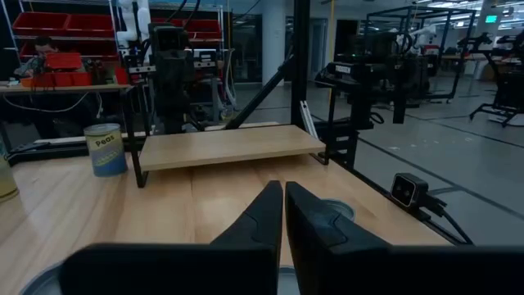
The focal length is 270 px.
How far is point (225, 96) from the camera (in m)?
3.42
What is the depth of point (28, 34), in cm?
343.7
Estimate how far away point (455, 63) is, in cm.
478.7
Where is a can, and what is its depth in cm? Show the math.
Pixel: (104, 142)
Edge pixels: (101, 124), (110, 175)
Span in the image = sqrt((110 - 101)**2 + (175 - 124)**2) = 52 px
Physical span ~ 10.8 cm
Distance = focal length * physical span / span in the image = 270 * 10.8 / 52 = 56.1 cm
